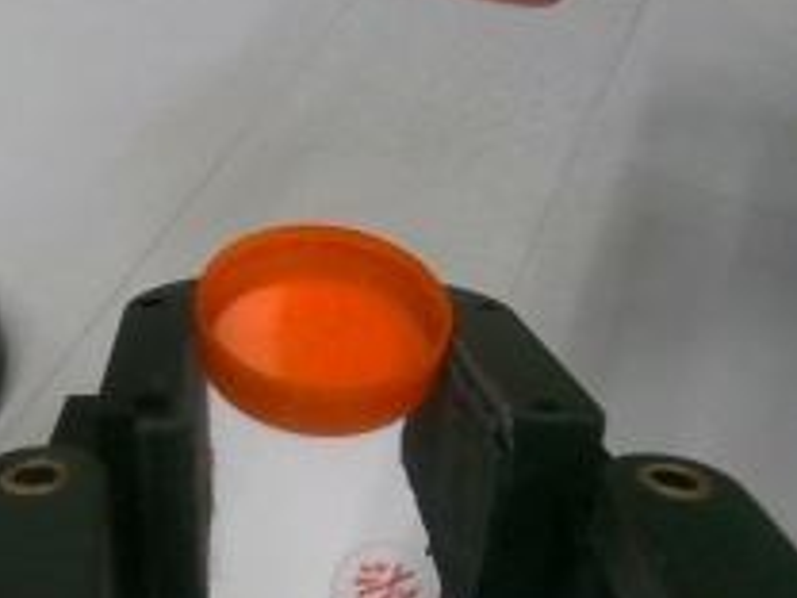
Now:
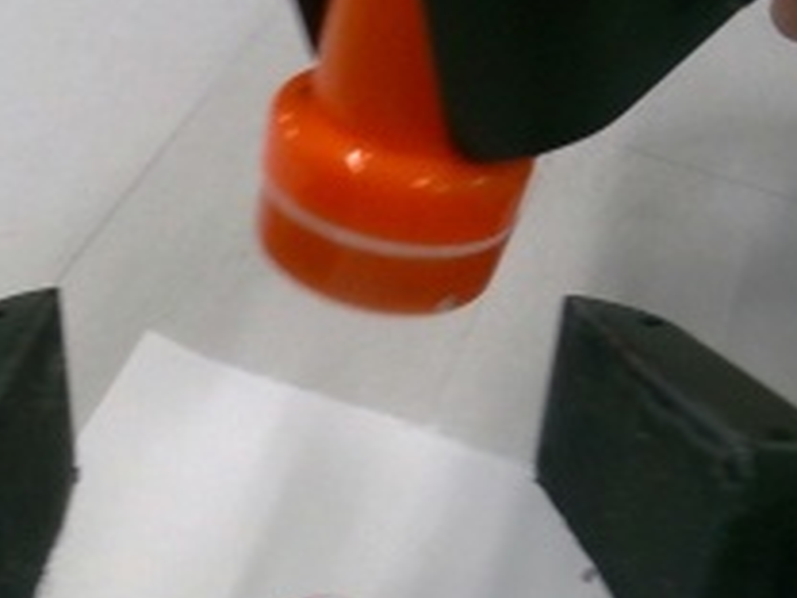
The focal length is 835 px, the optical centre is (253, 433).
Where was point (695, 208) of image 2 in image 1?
[694, 223]
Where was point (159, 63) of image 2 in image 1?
[214, 84]
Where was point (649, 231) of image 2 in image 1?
[655, 242]
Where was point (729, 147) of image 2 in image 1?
[722, 172]
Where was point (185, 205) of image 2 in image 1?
[245, 209]
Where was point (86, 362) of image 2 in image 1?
hidden
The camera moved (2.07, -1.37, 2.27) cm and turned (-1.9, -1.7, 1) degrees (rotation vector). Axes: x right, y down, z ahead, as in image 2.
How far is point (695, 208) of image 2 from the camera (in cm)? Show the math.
Same point in image 1: (694, 223)
Lens distortion: small
Corrected for the turn = (694, 223) rotated by (1.9, 1.7, -1) degrees = (726, 181)
Parallax in x = 726 − 695 = 31 px
Pixels from centre = 726 − 253 = 473 px
Depth = (focal length × move right − pixels from centre × move ahead) / parallax = (835 × 2.07 − 473 × 2.27) / 31 = (1728.45 − 1073.71) / 31 = 654.74 / 31 = 21.1 cm
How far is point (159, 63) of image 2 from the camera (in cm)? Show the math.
Same point in image 1: (214, 84)
Lens distortion: small
Corrected for the turn = (214, 84) rotated by (1.9, 1.7, -1) degrees = (232, 52)
Parallax in x = 232 − 159 = 73 px
Pixels from centre = 232 − 253 = -21 px
Depth = (focal length × move right − pixels from centre × move ahead) / parallax = (835 × 2.07 − (-21) × 2.27) / 73 = (1728.45 − (-47.67)) / 73 = 1776.12 / 73 = 24.3 cm
